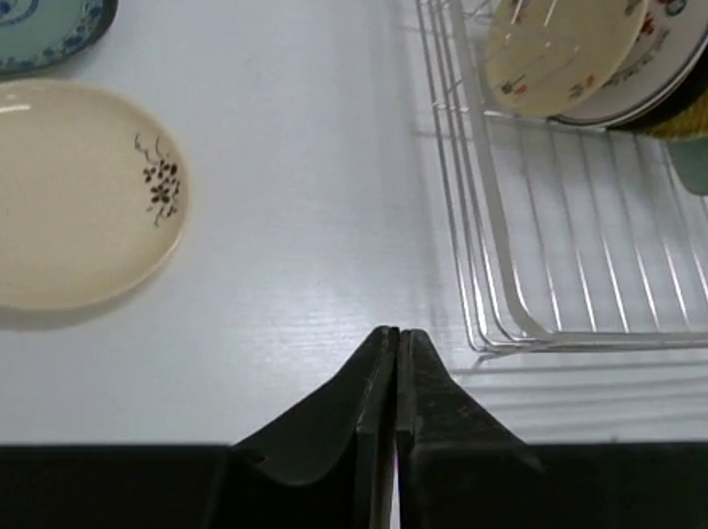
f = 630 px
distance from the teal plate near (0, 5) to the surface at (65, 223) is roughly 16.3cm
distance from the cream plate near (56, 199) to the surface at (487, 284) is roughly 28.3cm
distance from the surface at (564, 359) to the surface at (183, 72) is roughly 34.0cm
